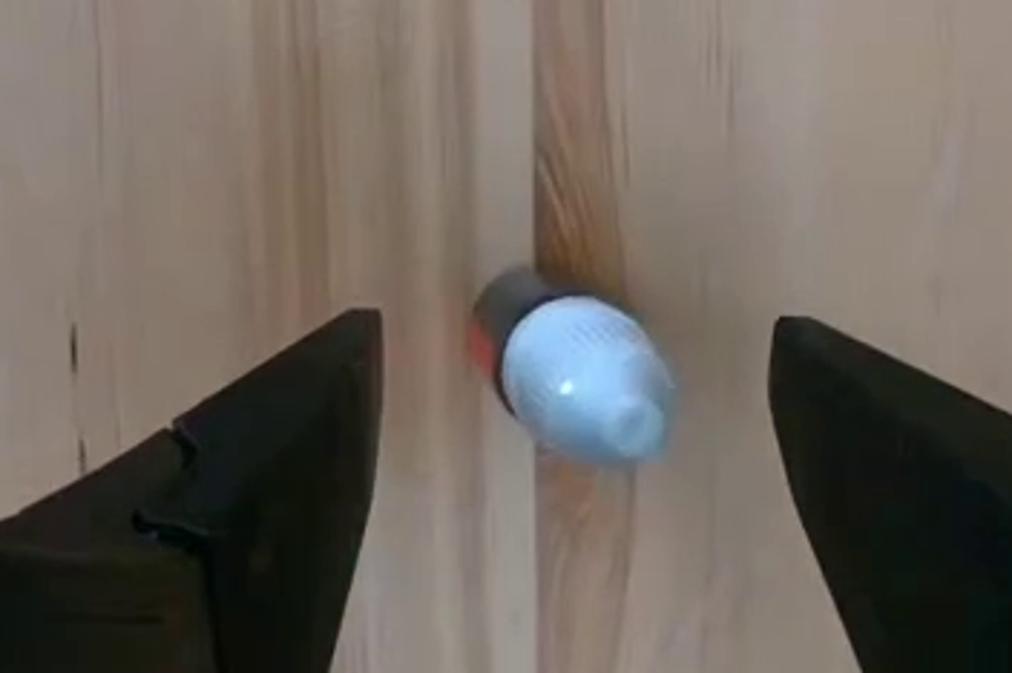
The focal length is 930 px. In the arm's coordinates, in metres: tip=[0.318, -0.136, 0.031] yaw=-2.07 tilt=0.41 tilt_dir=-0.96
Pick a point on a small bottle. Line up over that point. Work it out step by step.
Small bottle: at (564, 352)
Spot straight below the gripper: (596, 362)
Gap right in the image ≈ -0.005 m
Gap up in the image ≈ 0.002 m
Image right, in the arm's axes = (cos(yaw), sin(yaw)) = (cos(-2.07), sin(-2.07)) = (-0.479, -0.878)
Image up, in the arm's axes = (-sin(yaw), cos(yaw)) = (0.878, -0.479)
Move = gap right × image right + gap up × image up = -0.005 × (-0.479, -0.878) + 0.002 × (0.878, -0.479) = (0.004, 0.003) m
New position = tip + move = (0.318, -0.136) + (0.004, 0.003) = (0.322, -0.133) m
Length of the move = √(0.004² + 0.003²) = 0.005 m
Lined up before moving (within 0.02 m)? 0.005 < 0.02, so yes
